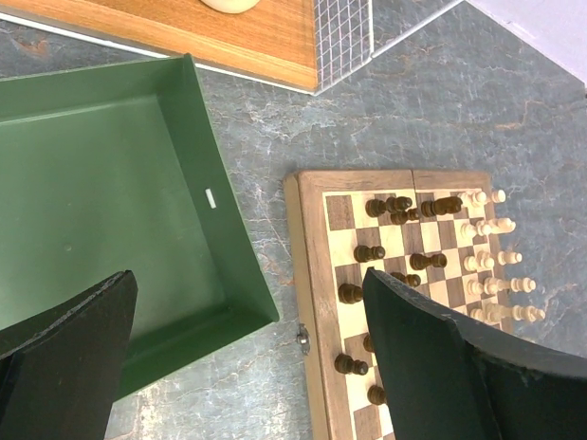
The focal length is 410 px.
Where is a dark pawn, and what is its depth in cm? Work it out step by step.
Position in the image: (349, 367)
Edges: (334, 360), (367, 371)
Apparent span = √((367 − 334)² + (371 − 360)²) = 35 px
Actual span ≈ 2.7 cm
Distance from the camera = focal length × actual span / apparent span = 410 × 2.7 / 35 = 31.6 cm
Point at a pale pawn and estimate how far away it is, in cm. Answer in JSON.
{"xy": [508, 256], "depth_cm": 43.5}
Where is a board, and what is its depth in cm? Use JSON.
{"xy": [332, 227], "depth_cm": 35.4}
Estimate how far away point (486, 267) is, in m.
0.460
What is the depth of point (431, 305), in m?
0.105
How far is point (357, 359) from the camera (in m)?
0.351
